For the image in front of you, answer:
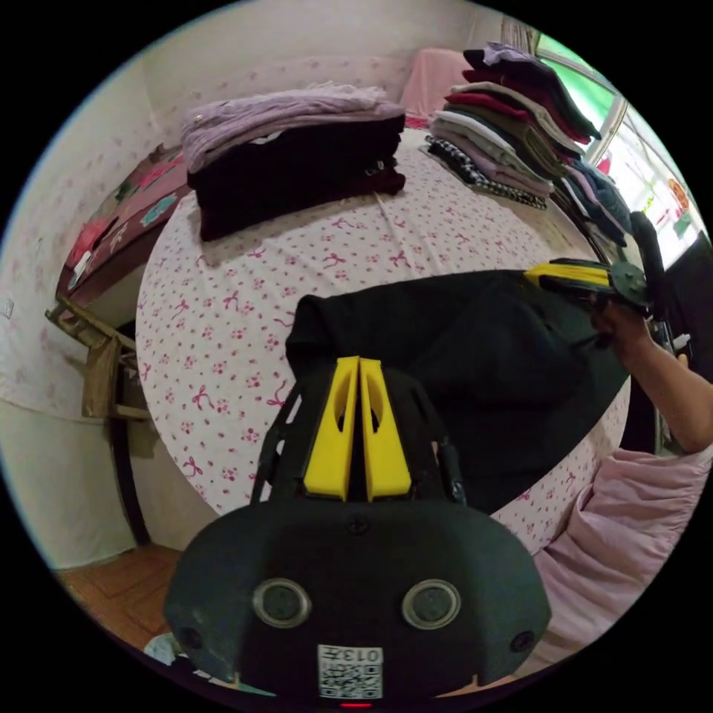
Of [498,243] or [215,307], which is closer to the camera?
[215,307]

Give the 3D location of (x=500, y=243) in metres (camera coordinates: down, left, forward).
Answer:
(-0.234, -0.283, 0.317)

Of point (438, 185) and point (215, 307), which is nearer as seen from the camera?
point (215, 307)

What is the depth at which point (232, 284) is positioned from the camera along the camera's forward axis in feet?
0.835

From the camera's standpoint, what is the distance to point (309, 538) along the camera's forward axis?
4.2 cm

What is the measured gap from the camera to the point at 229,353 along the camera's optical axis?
0.226m

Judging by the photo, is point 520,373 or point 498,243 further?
point 498,243

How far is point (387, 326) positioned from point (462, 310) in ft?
0.358

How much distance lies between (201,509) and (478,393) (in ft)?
1.183

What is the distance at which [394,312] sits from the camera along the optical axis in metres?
0.245

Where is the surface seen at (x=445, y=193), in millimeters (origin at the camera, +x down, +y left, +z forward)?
(-377, -195, 354)

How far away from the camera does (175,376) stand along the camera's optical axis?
0.698ft

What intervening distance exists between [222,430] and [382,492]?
218mm

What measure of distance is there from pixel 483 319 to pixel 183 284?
45.6 centimetres

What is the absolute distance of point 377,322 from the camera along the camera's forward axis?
240 mm

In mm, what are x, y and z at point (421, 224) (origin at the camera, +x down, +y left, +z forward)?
(-238, -110, 309)

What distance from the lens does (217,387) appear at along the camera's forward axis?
0.214m

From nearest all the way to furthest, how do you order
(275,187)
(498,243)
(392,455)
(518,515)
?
(392,455) → (518,515) → (275,187) → (498,243)

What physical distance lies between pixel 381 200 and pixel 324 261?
18.3cm

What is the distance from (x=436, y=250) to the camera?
0.290 metres

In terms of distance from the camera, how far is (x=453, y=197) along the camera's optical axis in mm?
352

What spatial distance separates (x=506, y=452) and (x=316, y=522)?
254mm

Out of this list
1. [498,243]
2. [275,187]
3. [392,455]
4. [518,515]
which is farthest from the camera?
[498,243]
